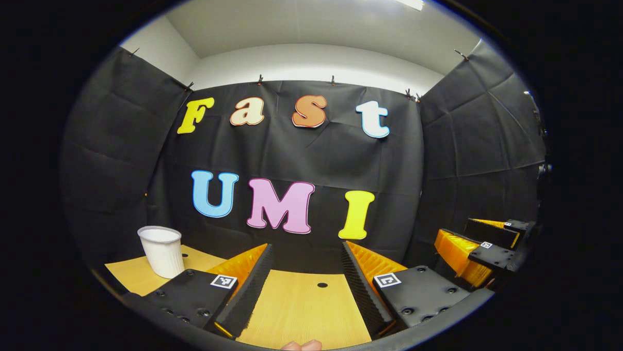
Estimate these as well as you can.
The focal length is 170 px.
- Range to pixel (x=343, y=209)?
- about 83.5 cm
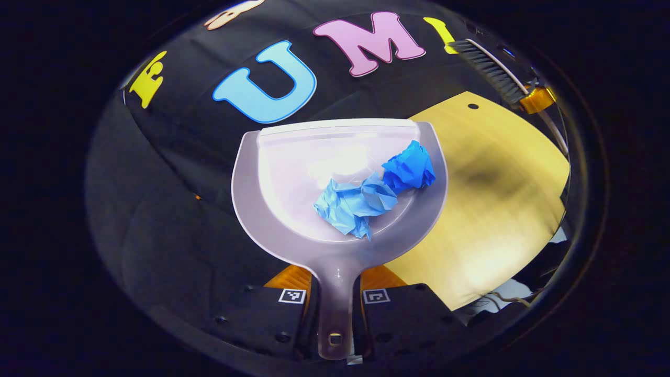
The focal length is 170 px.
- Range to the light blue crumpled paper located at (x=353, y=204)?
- about 14.7 cm
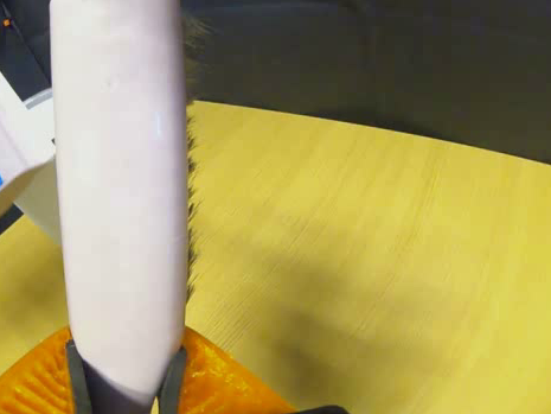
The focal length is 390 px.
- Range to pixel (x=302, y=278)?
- about 50.9 cm
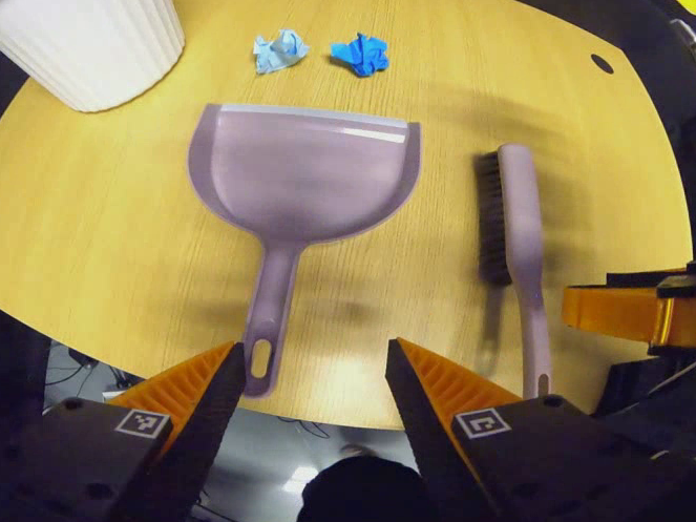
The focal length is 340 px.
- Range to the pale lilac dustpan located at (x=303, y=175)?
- about 30.4 cm
